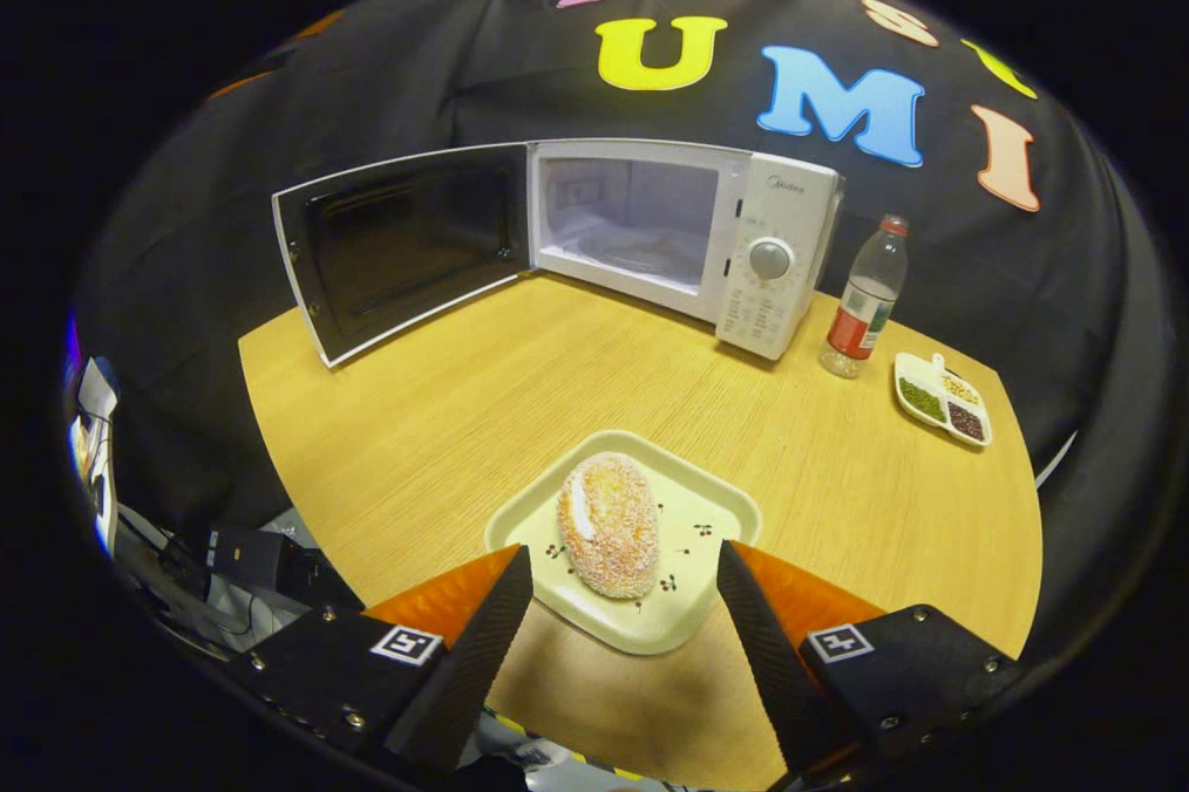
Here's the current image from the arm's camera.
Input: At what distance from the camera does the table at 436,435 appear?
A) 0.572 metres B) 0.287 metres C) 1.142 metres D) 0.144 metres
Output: B
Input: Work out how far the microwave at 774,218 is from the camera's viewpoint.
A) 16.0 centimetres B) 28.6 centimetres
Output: B
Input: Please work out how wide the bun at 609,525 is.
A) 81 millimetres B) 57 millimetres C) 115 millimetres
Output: B
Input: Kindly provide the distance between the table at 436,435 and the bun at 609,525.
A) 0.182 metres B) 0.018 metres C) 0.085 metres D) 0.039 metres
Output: A
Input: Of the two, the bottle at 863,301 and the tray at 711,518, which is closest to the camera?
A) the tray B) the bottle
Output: A
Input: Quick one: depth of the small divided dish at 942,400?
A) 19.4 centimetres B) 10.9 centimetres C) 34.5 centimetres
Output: C
